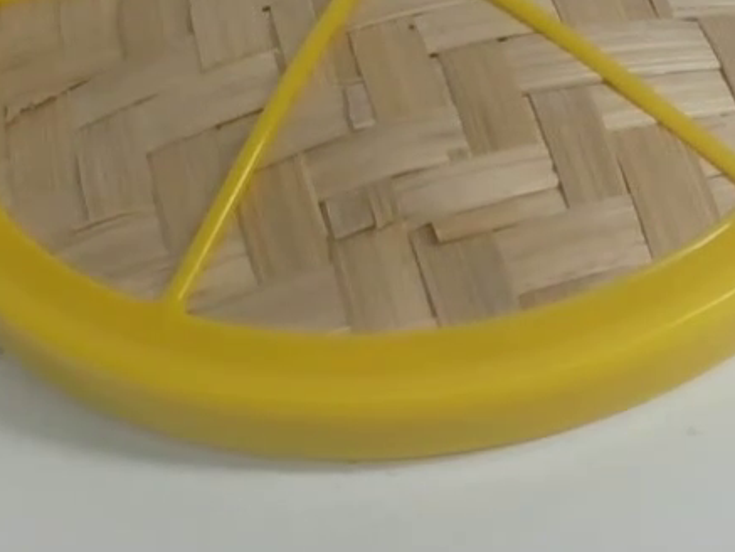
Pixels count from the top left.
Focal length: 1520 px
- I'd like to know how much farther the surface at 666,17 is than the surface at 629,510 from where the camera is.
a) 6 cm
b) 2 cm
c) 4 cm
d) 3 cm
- c
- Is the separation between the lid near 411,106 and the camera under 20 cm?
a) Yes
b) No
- b
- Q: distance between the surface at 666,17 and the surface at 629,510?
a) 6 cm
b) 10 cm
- b
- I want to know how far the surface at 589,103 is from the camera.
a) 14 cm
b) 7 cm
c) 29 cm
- c
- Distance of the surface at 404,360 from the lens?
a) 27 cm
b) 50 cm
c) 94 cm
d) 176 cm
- a
